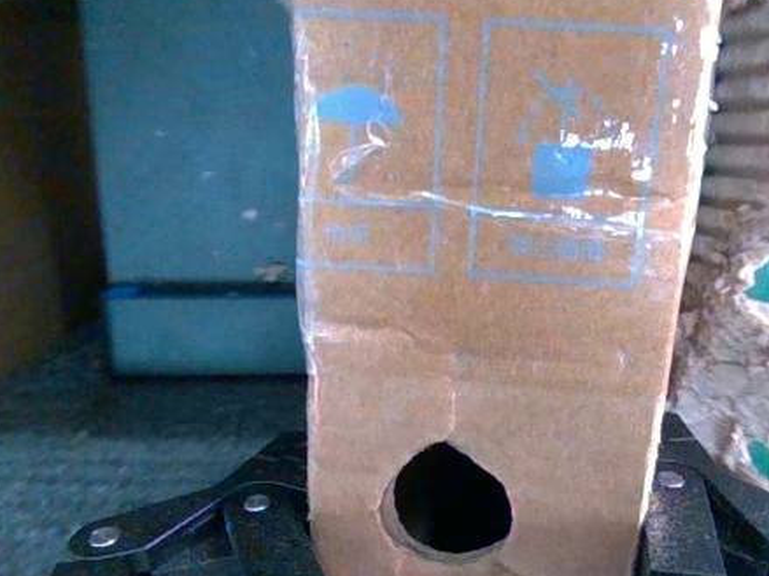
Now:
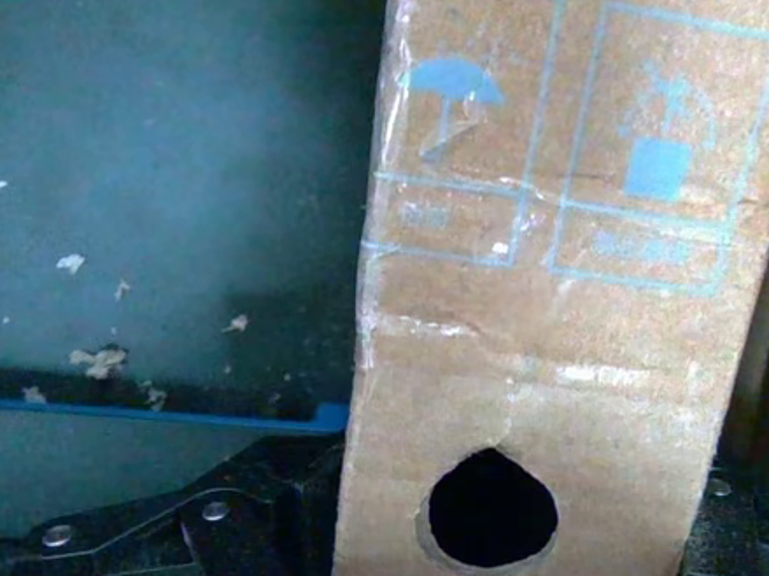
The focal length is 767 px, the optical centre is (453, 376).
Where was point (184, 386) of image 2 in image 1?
hidden
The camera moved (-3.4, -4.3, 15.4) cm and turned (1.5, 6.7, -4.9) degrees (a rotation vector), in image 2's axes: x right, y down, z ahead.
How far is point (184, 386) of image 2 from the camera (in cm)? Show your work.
Same point in image 1: hidden, so can't triangulate
Estimated depth ≈ 21.5 cm
